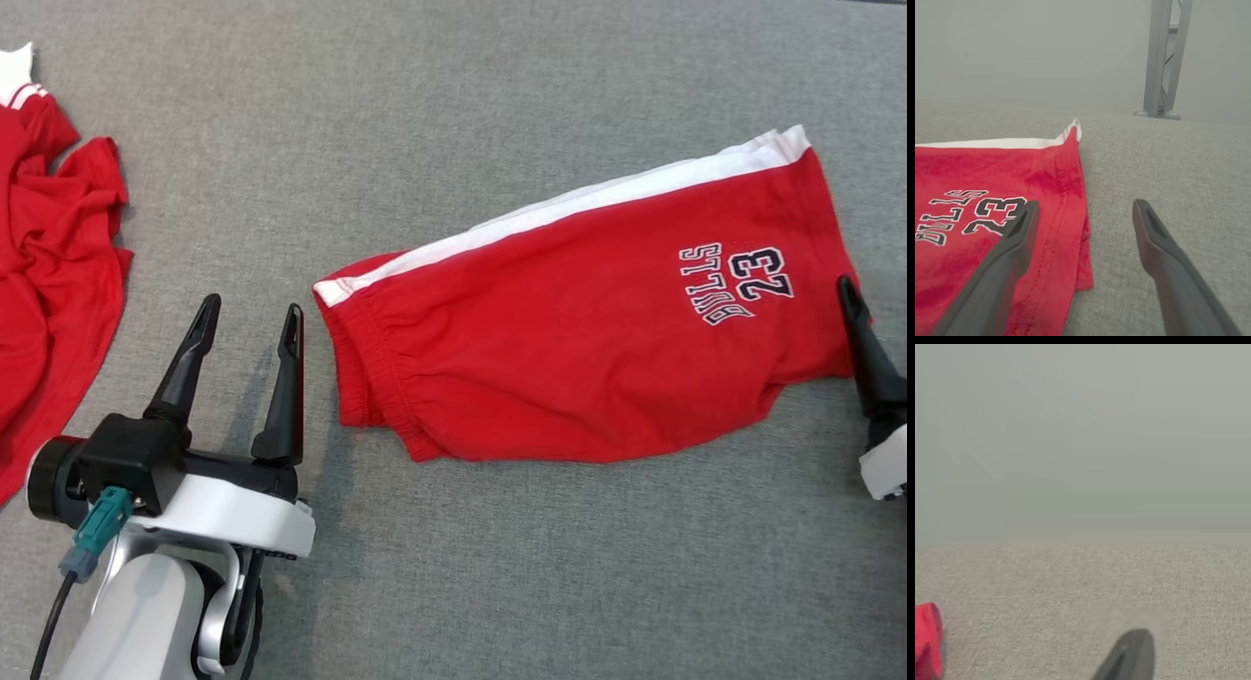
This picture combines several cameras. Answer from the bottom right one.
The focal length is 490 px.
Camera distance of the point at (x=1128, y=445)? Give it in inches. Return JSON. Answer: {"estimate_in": 26.0}
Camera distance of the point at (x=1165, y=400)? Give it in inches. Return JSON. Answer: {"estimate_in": 24.7}
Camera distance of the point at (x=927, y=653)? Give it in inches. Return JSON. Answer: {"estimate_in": 9.3}
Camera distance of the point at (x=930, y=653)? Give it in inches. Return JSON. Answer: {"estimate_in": 9.3}
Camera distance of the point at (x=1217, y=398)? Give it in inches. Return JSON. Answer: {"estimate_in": 24.0}
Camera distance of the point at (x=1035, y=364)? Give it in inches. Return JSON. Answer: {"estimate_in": 25.7}
